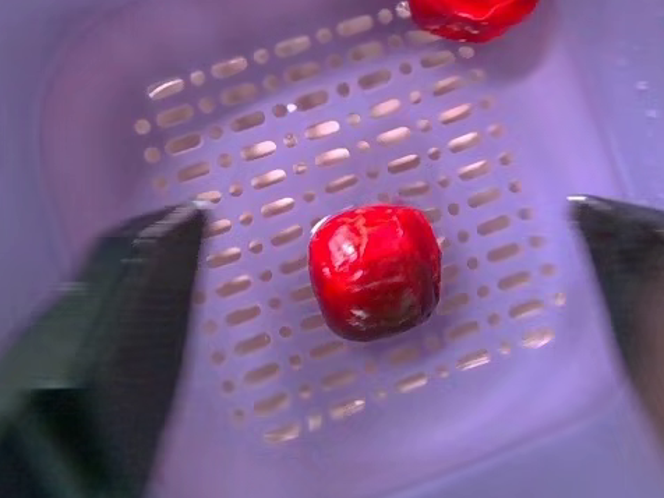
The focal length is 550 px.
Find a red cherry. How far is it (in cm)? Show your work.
Pixel: (375, 260)
Endpoints: (313, 288), (439, 253)
Size in the image = √((439 - 313)² + (288 - 253)²) = 131 px
Physical size ≈ 3.1 cm
Distance = focal length · physical size / size in the image = 550 · 3.1 / 131 = 13.0 cm
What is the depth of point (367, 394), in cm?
14.3
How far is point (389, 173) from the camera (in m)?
0.145
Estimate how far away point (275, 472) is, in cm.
14.2
